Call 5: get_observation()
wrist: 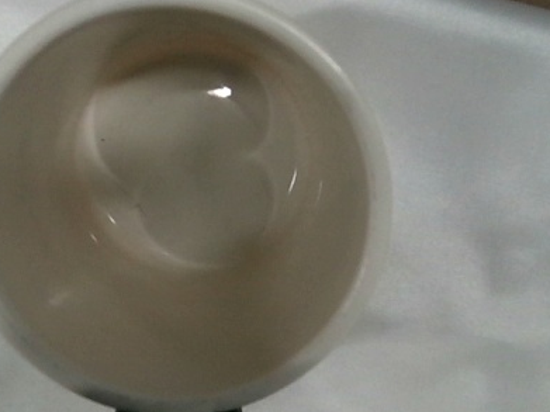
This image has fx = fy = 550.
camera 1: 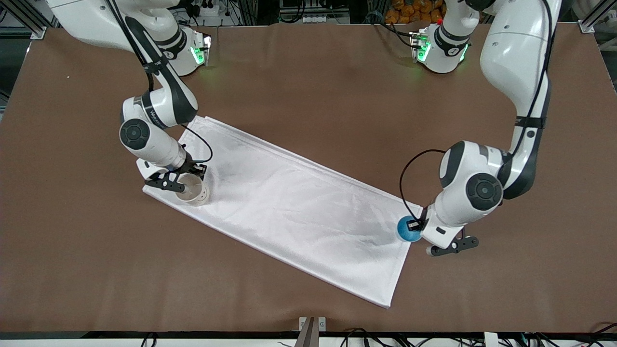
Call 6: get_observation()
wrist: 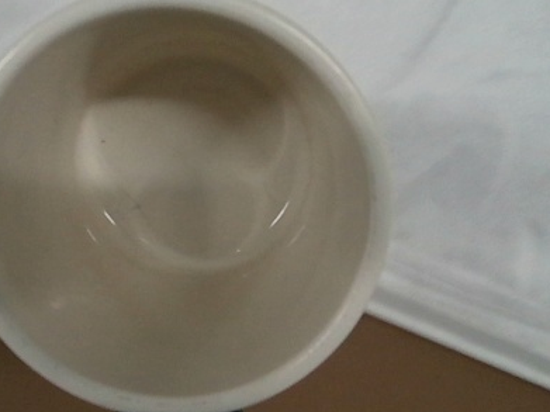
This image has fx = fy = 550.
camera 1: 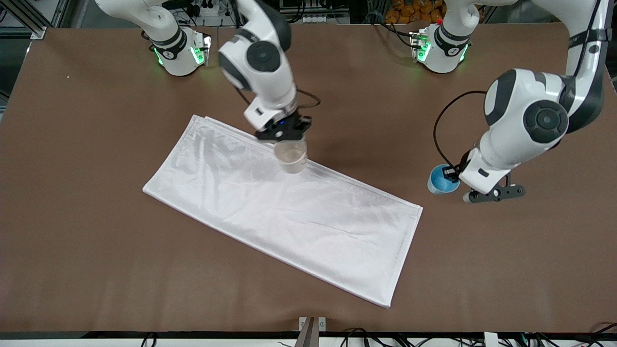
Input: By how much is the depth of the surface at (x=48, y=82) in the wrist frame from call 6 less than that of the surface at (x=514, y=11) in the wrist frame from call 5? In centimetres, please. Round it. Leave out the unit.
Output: 6
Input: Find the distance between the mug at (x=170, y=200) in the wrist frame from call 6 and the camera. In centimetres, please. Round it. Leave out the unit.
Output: 21
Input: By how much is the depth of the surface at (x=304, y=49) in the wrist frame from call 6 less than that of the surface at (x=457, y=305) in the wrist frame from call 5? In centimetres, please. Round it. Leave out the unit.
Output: 10
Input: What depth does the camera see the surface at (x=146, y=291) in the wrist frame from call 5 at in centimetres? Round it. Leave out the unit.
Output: 17
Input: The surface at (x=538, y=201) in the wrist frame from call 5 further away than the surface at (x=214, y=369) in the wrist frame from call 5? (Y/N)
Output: Y
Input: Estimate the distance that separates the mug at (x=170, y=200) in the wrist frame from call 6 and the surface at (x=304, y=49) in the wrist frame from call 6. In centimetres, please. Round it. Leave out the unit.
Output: 10
